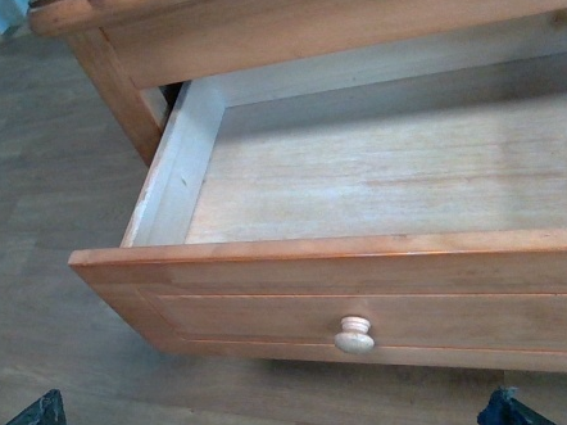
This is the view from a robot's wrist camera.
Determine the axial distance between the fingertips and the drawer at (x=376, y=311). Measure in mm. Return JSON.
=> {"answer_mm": 190}
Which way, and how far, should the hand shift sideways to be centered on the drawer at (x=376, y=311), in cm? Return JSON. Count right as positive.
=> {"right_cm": 8.6}
